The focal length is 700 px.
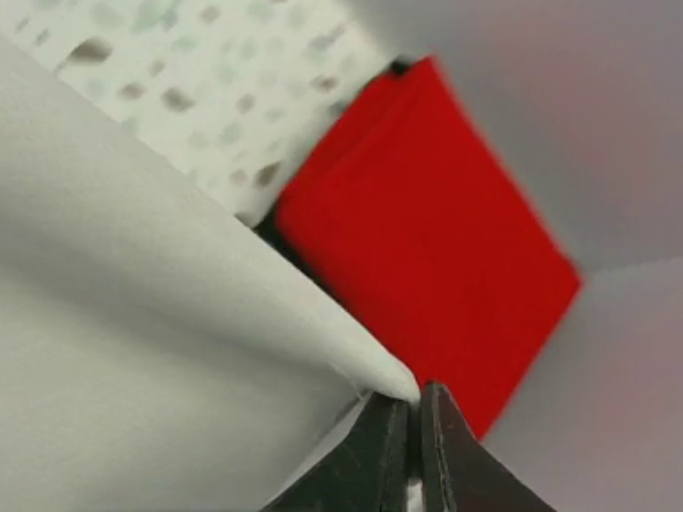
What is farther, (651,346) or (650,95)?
(651,346)

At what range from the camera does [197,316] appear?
0.460 ft

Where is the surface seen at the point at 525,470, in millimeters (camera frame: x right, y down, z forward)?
(154, 180, 564)

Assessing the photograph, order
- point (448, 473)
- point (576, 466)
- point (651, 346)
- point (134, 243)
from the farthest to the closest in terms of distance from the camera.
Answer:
point (651, 346)
point (576, 466)
point (134, 243)
point (448, 473)

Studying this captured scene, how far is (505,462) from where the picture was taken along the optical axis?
1.929 ft

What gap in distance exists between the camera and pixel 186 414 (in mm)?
150

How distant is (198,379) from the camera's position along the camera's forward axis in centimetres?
14.8

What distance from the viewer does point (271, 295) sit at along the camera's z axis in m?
0.144

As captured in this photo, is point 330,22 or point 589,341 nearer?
point 330,22

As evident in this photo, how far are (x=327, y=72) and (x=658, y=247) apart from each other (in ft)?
1.131

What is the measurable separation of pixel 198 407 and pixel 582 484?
1.462 ft

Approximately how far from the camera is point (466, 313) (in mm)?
549

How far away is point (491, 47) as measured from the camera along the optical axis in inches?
23.04

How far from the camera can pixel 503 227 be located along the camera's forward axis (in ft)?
1.930

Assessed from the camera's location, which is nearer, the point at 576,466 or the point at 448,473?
the point at 448,473

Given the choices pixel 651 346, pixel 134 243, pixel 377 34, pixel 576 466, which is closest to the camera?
pixel 134 243

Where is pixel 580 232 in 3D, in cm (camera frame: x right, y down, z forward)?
(23.8, -2.3, 68.1)

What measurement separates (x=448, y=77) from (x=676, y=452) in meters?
0.368

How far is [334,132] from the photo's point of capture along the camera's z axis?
1.740 feet

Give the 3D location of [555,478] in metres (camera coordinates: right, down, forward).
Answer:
(0.171, 0.178, 0.534)

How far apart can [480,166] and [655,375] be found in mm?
224

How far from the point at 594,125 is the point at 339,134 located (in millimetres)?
223

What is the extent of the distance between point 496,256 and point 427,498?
0.507 meters
